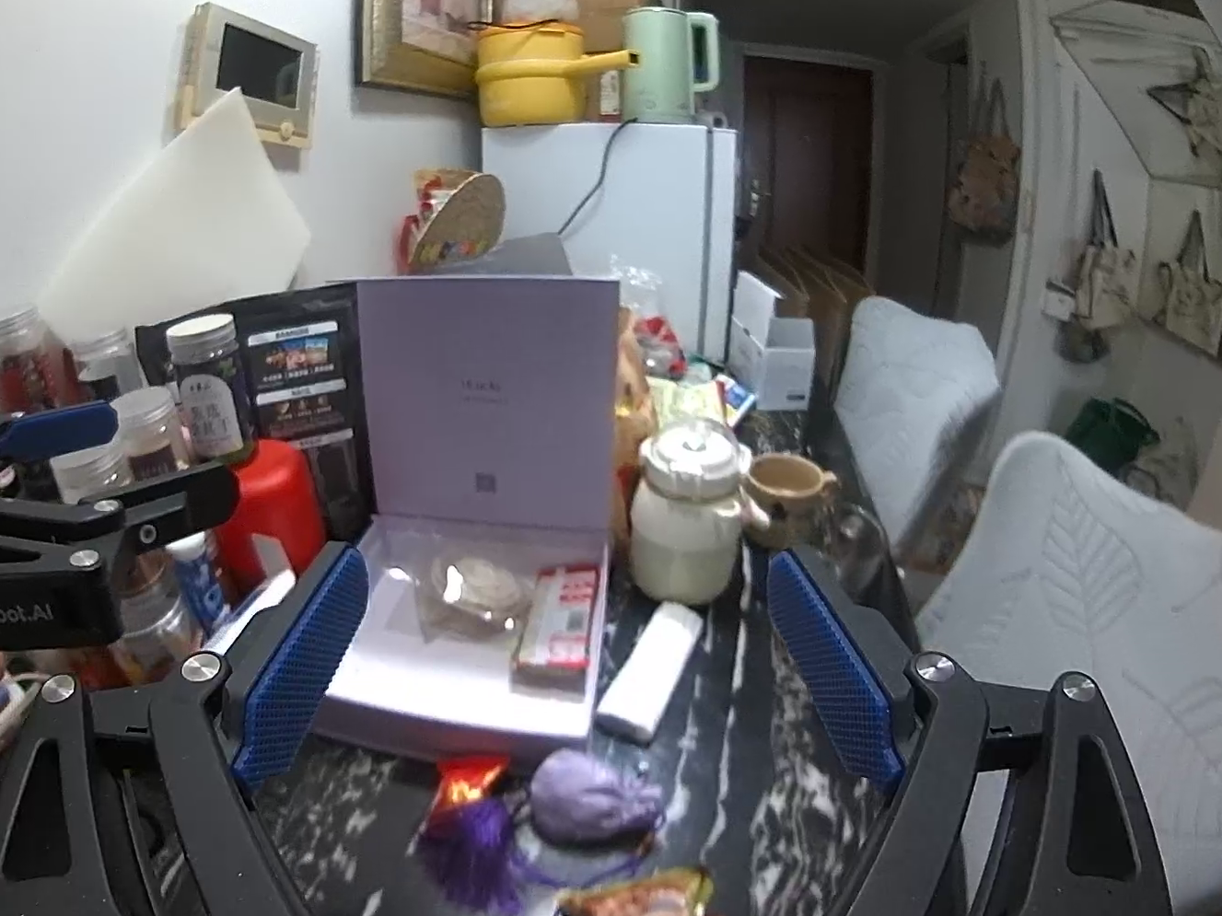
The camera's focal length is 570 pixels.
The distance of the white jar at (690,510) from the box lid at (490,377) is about 196 millimeters.
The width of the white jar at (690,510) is 95 millimeters.
